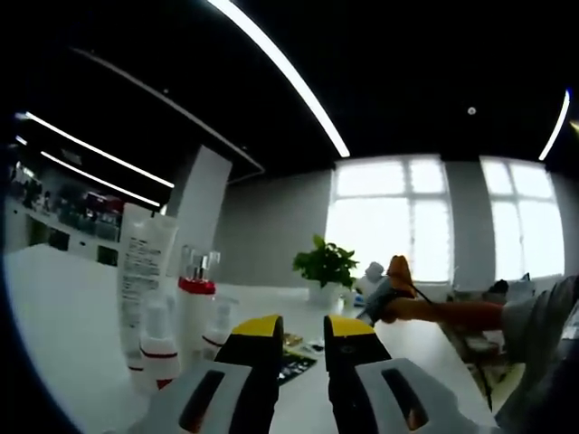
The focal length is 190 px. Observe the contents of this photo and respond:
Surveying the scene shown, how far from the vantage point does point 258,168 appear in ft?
11.53

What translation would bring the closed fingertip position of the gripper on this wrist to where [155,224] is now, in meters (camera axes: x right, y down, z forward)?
(-0.129, -0.054, 0.015)

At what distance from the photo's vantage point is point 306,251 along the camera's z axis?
2.72m

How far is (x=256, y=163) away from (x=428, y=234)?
2.94 metres

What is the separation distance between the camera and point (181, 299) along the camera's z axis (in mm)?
155

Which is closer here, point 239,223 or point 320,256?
point 320,256

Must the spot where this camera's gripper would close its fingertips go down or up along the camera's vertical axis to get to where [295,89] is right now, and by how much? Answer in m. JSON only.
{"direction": "up", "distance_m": 1.412}

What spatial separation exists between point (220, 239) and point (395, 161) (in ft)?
11.38

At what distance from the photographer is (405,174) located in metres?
2.36

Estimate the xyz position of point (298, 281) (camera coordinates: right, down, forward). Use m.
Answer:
(-0.002, 0.756, 2.636)

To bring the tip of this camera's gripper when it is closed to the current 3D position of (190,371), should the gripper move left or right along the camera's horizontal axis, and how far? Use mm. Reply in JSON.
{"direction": "left", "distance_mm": 40}

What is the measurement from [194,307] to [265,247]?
116.35 inches

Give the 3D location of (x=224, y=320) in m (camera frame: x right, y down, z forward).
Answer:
(-0.066, 0.083, 0.148)

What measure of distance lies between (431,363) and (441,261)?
7.220ft

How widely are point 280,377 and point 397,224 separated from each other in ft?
8.04

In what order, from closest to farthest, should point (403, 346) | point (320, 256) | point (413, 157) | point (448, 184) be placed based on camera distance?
point (403, 346), point (320, 256), point (448, 184), point (413, 157)

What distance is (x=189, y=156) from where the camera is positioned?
274.1 cm

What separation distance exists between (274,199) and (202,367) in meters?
3.30

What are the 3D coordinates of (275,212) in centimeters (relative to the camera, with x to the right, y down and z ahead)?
(-39.6, -26.7, 319.4)

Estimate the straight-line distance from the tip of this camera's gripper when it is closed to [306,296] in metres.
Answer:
1.16

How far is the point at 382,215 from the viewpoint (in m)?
2.40

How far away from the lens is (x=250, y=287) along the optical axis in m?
1.23

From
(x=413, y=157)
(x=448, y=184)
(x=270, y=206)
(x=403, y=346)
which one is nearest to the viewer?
(x=403, y=346)

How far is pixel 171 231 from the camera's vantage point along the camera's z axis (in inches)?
6.04

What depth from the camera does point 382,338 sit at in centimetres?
41.1

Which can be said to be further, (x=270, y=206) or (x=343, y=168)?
(x=270, y=206)

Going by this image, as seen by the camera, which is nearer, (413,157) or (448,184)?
(448,184)
